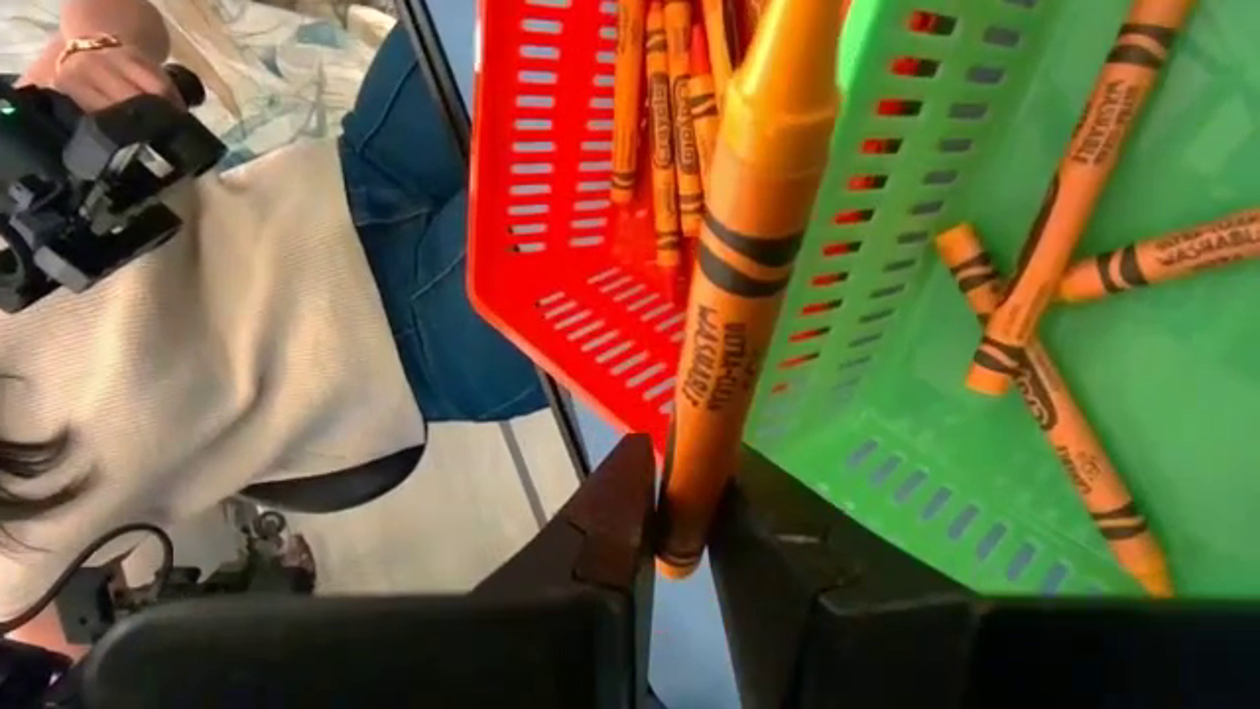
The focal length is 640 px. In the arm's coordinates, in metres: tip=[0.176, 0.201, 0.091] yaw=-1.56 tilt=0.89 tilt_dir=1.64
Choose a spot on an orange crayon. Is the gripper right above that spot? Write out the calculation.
Orange crayon: at (1160, 253)
Going straight down, the gripper lands at: (938, 342)
Error right in the picture ≈ 0.038 m
Error up in the picture ≈ 0.032 m
Picture right, in the arm's axes = (cos(yaw), sin(yaw)) = (cos(-1.56), sin(-1.56)) = (0.011, -1.000)
Picture up, in the arm's axes = (-sin(yaw), cos(yaw)) = (1.000, 0.011)
Move = error right × picture right + error up × picture up = 0.038 × (0.011, -1.000) + 0.032 × (1.000, 0.011) = (0.032, -0.038) m
Target = tip + move = (0.176, 0.201) + (0.032, -0.038) = (0.208, 0.163) m
Distance to move = √(0.032² + (-0.038)²) = 0.050 m
Lined up (within 0.02 m)? 0.050 ≥ 0.02, so no
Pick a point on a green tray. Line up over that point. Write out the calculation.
Green tray: at (926, 422)
Going straight down, the gripper lands at: (938, 342)
Error right in the picture ≈ 0.001 m
Error up in the picture ≈ -0.022 m
Picture right, in the arm's axes = (cos(yaw), sin(yaw)) = (cos(-1.56), sin(-1.56)) = (0.011, -1.000)
Picture up, in the arm's axes = (-sin(yaw), cos(yaw)) = (1.000, 0.011)
Move = error right × picture right + error up × picture up = 0.001 × (0.011, -1.000) + (-0.022) × (1.000, 0.011) = (-0.022, -0.001) m
Target = tip + move = (0.176, 0.201) + (-0.022, -0.001) = (0.154, 0.200) m
Distance to move = √((-0.022)² + (-0.001)²) = 0.022 m
Already lined up (within 0.02 m)? 0.022 ≥ 0.02, so no
